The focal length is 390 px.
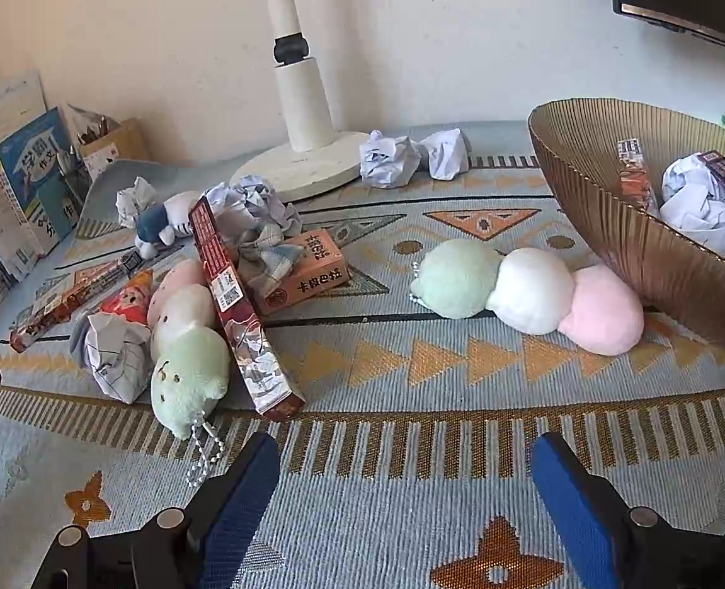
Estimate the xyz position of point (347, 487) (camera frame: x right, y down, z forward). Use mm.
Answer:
(-7, 74, 137)

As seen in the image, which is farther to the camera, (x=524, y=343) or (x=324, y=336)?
(x=324, y=336)

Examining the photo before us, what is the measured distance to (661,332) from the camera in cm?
15.6

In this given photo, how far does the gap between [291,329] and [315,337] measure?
0.057ft

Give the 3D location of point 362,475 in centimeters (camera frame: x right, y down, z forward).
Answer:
(-0.1, 7.0, 13.9)

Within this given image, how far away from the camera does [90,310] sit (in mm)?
292

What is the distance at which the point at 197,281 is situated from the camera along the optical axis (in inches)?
8.69

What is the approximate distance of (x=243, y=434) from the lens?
165 millimetres

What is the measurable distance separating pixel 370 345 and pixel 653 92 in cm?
46.1

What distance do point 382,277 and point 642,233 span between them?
150 mm

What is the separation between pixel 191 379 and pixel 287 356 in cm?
5.5

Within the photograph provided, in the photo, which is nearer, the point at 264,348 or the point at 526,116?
the point at 264,348

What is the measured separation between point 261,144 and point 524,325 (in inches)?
17.23

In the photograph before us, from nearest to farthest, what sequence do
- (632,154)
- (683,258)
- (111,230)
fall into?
(683,258) < (632,154) < (111,230)

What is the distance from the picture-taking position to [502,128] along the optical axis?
1.296ft

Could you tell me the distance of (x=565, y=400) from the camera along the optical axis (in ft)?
0.472

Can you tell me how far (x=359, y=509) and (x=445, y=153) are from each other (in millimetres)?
279

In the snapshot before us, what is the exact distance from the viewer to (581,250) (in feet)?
0.710

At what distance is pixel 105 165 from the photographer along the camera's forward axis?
0.417 metres

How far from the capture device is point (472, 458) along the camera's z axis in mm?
135

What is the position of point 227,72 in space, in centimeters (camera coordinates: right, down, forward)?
(-17.8, -28.6, 41.9)

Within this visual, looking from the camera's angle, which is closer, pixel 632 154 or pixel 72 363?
pixel 632 154

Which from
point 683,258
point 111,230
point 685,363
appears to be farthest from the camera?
point 111,230
